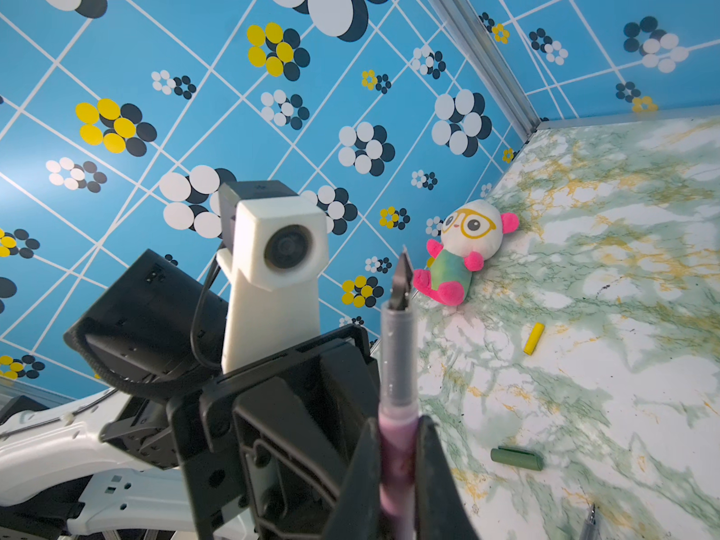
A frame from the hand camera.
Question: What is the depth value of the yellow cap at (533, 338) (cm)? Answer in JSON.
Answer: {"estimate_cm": 37}

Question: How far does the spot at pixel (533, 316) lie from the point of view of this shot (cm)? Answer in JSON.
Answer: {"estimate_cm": 40}

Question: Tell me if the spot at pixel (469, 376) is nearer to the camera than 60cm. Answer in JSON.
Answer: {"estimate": true}

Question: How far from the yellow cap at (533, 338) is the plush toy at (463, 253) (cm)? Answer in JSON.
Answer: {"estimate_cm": 17}

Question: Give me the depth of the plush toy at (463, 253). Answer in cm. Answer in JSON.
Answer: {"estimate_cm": 50}

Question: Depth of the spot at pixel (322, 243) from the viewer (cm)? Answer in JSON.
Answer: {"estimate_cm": 13}

